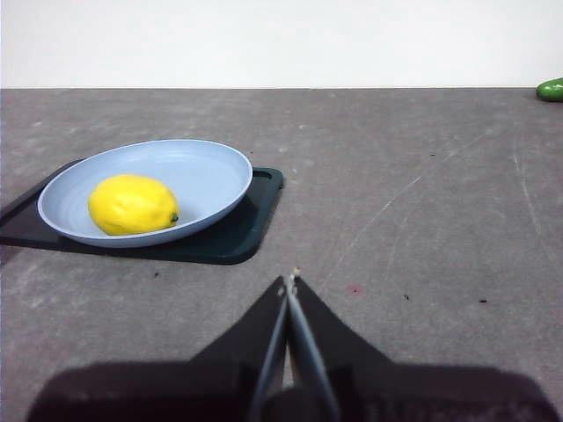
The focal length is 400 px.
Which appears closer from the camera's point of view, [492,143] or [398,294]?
[398,294]

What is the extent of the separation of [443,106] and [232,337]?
0.626 meters

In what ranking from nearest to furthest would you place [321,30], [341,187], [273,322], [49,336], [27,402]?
[273,322] < [27,402] < [49,336] < [341,187] < [321,30]

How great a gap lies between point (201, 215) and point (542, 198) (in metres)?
0.333

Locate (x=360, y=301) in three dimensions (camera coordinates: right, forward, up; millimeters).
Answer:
(52, 288, -66)

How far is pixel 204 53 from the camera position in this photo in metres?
0.731

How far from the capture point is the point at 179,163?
1.496 feet

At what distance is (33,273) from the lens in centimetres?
32.7

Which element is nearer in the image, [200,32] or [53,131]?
[53,131]

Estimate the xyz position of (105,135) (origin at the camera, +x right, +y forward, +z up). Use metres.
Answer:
(-0.266, 0.578, 0.108)

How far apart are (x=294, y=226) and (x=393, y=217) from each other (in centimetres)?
9.5

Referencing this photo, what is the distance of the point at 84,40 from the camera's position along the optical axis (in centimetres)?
74.4

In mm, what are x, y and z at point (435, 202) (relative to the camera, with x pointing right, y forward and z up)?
(146, 394, 7)

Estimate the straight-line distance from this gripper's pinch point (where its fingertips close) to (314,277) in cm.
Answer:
19.1

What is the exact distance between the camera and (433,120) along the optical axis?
0.581 m

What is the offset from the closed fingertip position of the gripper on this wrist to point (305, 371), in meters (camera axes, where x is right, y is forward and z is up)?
(0.003, -0.027, -0.009)

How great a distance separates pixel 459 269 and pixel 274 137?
0.321 m

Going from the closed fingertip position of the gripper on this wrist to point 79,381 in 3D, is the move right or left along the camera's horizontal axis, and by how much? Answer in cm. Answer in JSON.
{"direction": "left", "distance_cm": 3.0}

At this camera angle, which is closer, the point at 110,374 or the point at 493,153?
the point at 110,374

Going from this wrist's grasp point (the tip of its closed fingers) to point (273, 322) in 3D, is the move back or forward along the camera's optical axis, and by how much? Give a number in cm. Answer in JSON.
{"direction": "back", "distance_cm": 2.7}

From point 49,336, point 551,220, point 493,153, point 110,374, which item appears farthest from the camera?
point 493,153

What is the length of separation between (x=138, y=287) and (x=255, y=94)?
49.8 centimetres

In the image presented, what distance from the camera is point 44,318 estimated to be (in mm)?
286

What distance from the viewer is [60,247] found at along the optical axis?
35.1 centimetres

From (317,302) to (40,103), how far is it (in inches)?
31.40

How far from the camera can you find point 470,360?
0.244 m

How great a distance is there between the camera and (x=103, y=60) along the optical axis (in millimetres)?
761
